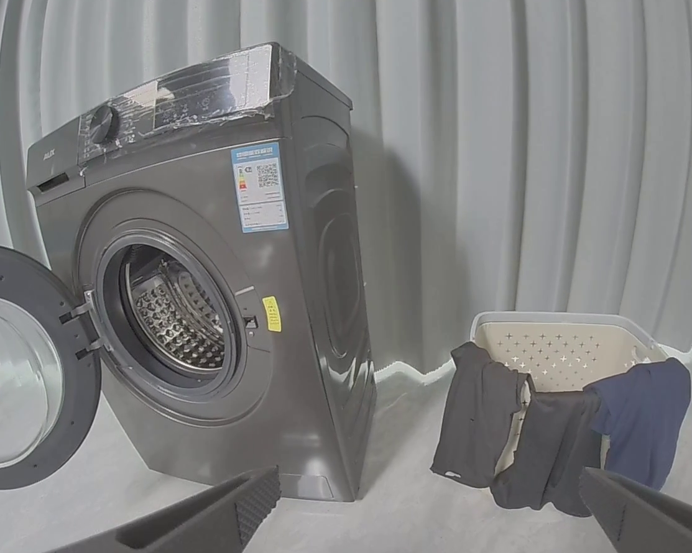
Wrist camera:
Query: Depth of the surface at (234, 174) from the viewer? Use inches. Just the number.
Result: 16.6
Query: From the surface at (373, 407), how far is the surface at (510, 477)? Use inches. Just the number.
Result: 18.8
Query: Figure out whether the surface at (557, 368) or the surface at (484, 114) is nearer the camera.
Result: surface at (557, 368)
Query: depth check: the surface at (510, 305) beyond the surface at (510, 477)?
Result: Yep.
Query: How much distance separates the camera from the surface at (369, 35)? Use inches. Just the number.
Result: 31.5
